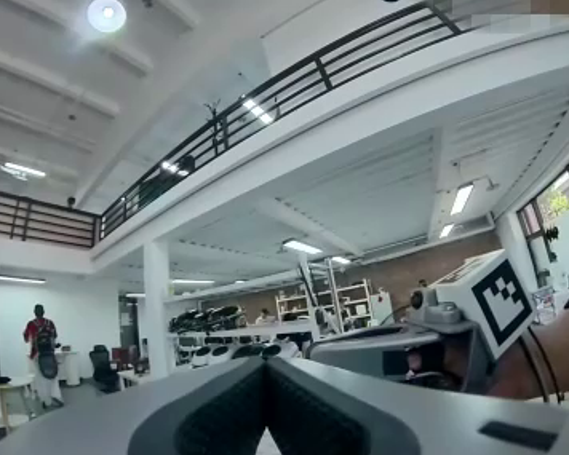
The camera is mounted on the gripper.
distance from the railed mezzanine located at (272, 98) to the spot at (237, 312) is roughly 2.50 metres
The distance between the camera and the railed mezzanine located at (272, 98) comes out to 2.71 metres.
The spot at (264, 42) and the spot at (413, 34) differ in depth, and the closer of them is the spot at (413, 34).
From the viewpoint of this photo, the spot at (237, 312) is 2.44 metres away.
In camera coordinates, the spot at (248, 87) has a depth of 5.32 metres.
Along the camera's viewing axis, the spot at (90, 347) is 4.16 metres out.
